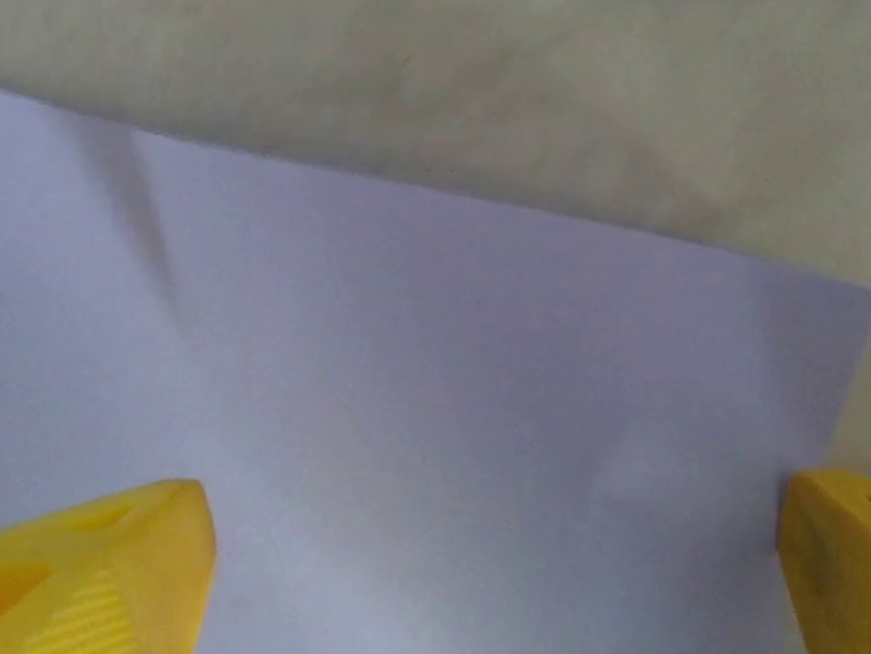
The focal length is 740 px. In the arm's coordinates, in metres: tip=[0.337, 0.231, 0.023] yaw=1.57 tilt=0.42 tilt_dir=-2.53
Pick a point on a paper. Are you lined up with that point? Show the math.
Paper: pixel (493, 439)
Where the gripper would land: (511, 483)
Gap right in the picture ≈ -0.002 m
Gap up in the picture ≈ 0.006 m
Picture right, in the arm's axes = (cos(yaw), sin(yaw)) = (cos(1.57), sin(1.57)) = (0.001, 1.000)
Picture up, in the arm's axes = (-sin(yaw), cos(yaw)) = (-1.000, 0.001)
Move = gap right × picture right + gap up × picture up = -0.002 × (0.001, 1.000) + 0.006 × (-1.000, 0.001) = (-0.006, -0.002) m
Goal = tip + move = (0.337, 0.231) + (-0.006, -0.002) = (0.331, 0.229) m
Distance to move = √((-0.006)² + (-0.002)²) = 0.006 m
Lined up (within 0.02 m)? 0.006 < 0.02, so yes
